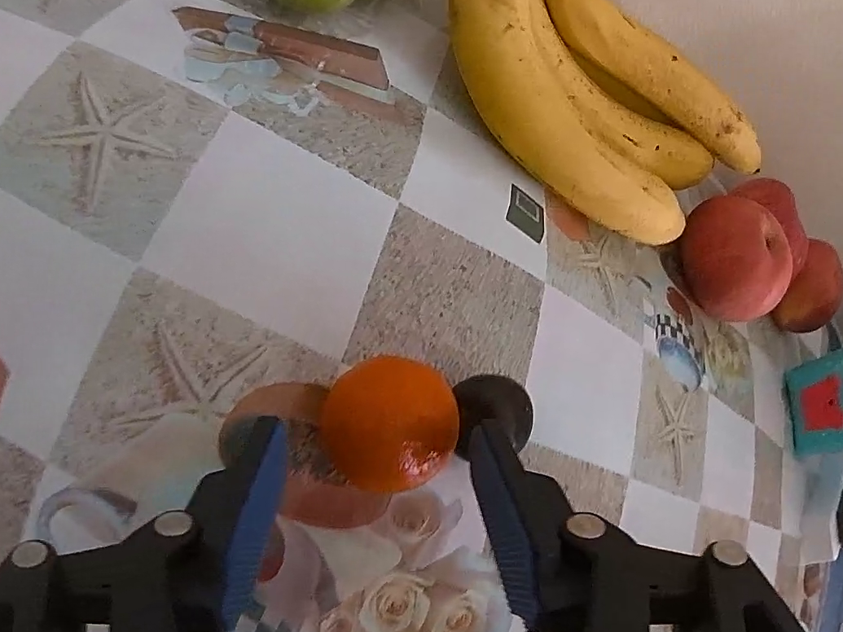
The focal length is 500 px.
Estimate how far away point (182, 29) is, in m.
0.163
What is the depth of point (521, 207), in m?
0.205
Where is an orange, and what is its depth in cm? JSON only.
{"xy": [390, 420], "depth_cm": 11.7}
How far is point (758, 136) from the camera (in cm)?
28.5
